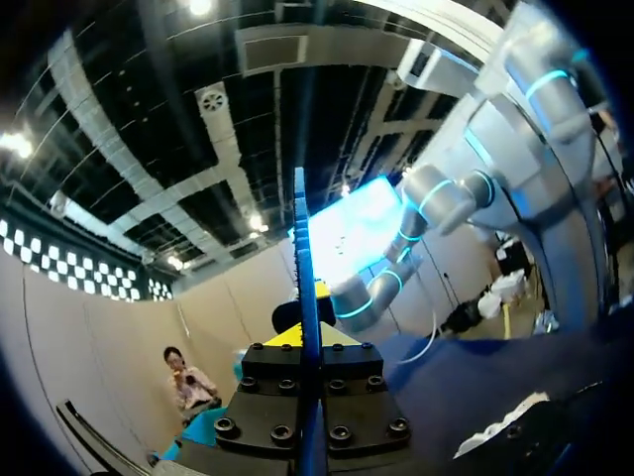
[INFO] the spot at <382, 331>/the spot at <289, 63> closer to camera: The spot at <382, 331>.
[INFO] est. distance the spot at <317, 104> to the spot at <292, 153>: 1.61 m.
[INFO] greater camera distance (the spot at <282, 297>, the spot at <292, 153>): The spot at <292, 153>.
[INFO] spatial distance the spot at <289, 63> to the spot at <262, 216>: 5.00 m.
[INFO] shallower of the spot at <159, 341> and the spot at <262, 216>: The spot at <159, 341>.
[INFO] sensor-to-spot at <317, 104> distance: 4.73 m.
